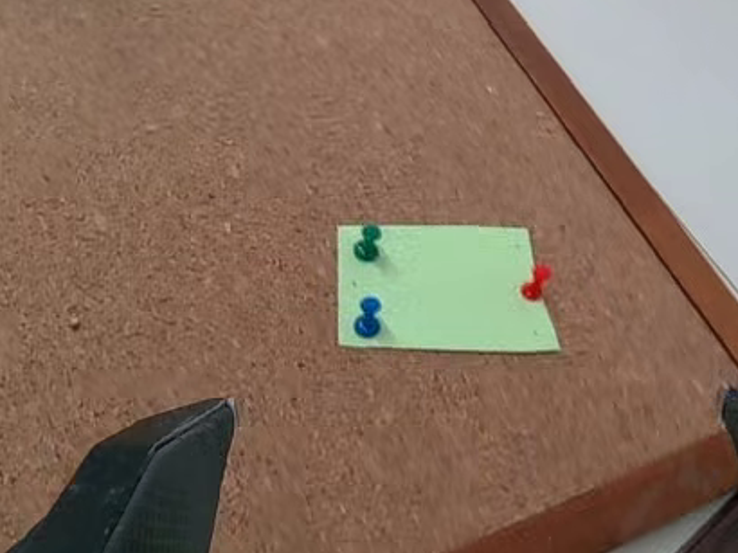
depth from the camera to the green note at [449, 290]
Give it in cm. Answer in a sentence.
The camera sees the green note at [449, 290] at a depth of 24.2 centimetres.
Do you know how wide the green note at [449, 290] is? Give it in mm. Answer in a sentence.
To grasp the green note at [449, 290], the gripper must open about 64 millimetres.
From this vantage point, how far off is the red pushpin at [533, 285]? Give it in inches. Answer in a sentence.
The range from the camera to the red pushpin at [533, 285] is 9.7 inches.
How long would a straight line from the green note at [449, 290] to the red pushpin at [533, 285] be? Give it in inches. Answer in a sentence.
Measured point to point, the green note at [449, 290] and the red pushpin at [533, 285] are 1.2 inches apart.
